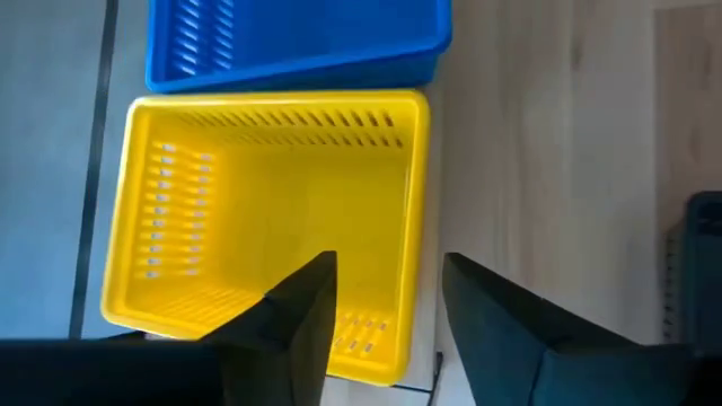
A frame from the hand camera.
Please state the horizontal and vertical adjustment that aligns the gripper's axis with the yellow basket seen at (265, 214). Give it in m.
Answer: left by 0.07, down by 0.03
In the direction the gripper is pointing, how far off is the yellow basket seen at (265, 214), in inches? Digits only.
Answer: 5
